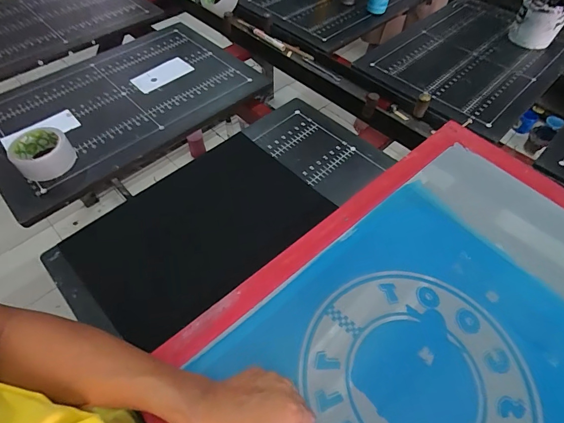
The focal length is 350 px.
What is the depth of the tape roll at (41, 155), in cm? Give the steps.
Opposite edges: (18, 170), (66, 136)
Real size ≈ 11.3 cm
Size in pixels = √((66 − 18)² + (170 − 136)²) = 59 px
Distance from the camera = focal length × real size / size in pixels = 350 × 11.3 / 59 = 67.0 cm
